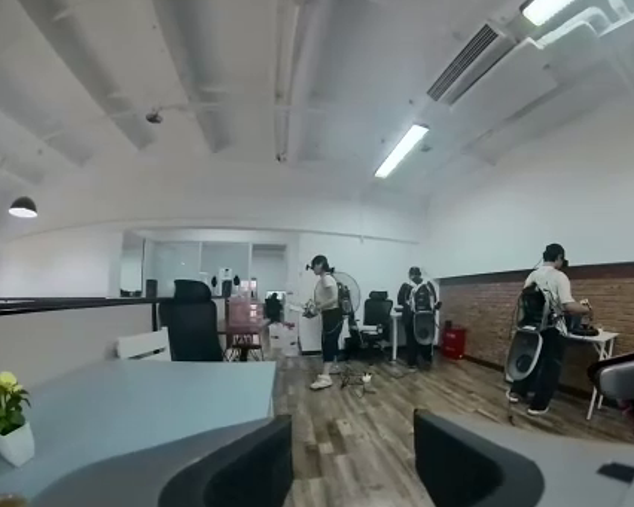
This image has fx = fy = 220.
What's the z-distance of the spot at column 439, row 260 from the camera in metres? 3.60 meters.
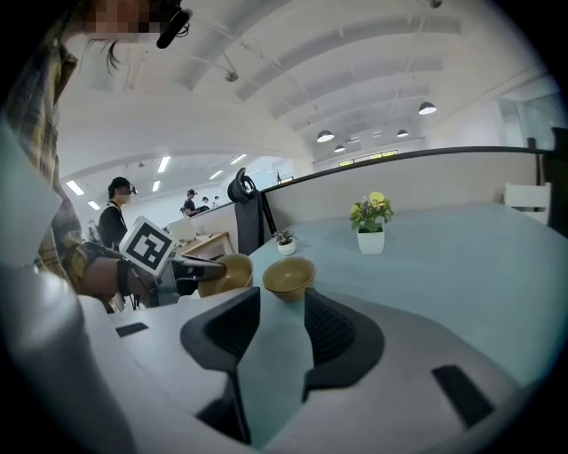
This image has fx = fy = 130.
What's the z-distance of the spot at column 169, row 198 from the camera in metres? 3.83 meters.
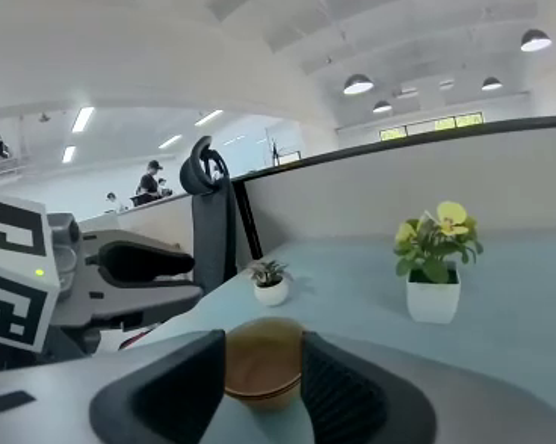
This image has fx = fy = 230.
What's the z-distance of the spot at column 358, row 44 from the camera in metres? 3.55 meters.
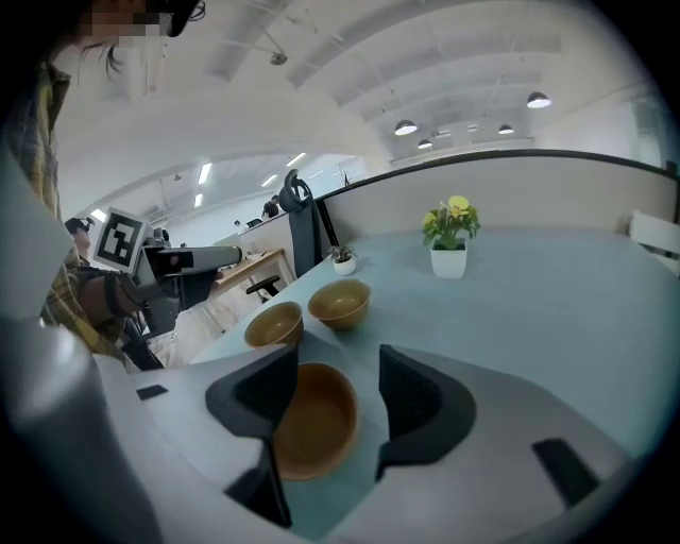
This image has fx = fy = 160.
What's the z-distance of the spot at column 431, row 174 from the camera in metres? 0.48 meters.
